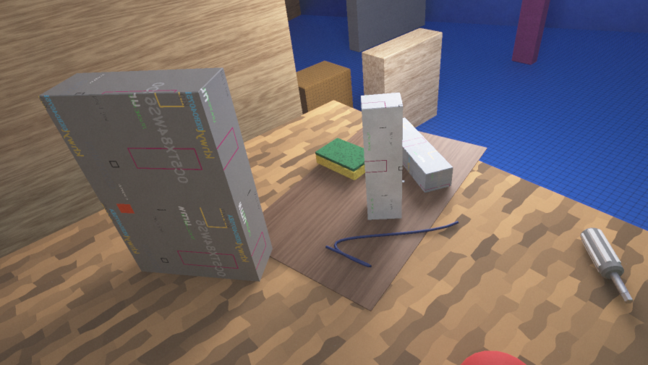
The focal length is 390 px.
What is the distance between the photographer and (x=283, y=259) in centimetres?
55.8

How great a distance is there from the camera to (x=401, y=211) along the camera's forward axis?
58.9 cm

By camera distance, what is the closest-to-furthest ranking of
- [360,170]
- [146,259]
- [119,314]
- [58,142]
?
[119,314]
[146,259]
[360,170]
[58,142]

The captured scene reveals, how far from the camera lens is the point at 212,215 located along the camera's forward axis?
46.6 centimetres

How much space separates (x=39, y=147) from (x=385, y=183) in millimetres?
658

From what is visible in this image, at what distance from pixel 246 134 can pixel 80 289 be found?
56.9cm

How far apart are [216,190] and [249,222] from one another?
0.071 m

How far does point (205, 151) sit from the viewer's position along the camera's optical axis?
1.338 ft

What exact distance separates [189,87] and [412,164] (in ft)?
1.318

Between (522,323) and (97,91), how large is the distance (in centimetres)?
52.0

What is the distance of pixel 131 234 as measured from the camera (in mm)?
519

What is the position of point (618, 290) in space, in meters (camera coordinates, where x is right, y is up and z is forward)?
(0.337, -0.123, 0.449)

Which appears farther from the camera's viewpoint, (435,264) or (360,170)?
(360,170)

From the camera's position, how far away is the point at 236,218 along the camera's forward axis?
0.462 meters

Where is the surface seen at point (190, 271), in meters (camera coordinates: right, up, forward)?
(-0.186, -0.125, 0.547)

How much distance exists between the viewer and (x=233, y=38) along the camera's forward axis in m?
0.902

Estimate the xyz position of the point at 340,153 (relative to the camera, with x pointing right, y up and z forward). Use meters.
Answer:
(0.030, 0.053, 0.714)

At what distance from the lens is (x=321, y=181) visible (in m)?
0.695

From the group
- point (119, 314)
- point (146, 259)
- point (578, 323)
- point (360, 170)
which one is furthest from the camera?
point (360, 170)

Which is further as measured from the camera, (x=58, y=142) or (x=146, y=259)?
(x=58, y=142)

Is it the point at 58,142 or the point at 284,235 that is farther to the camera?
the point at 58,142

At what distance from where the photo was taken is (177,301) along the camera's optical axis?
522 mm

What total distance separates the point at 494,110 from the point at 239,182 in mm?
2135
